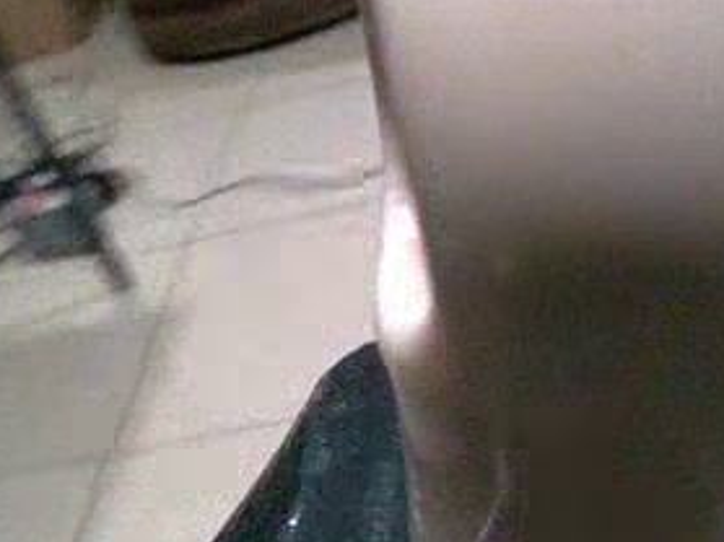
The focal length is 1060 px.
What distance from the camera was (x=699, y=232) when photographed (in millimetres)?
57

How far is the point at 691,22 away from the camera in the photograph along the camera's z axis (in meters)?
0.06

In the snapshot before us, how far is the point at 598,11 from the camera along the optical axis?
56 mm

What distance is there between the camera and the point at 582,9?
0.06 m

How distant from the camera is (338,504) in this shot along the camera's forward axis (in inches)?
2.53

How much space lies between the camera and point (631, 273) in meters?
0.06

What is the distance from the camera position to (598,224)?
0.06 metres

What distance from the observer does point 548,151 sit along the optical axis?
5.9 cm
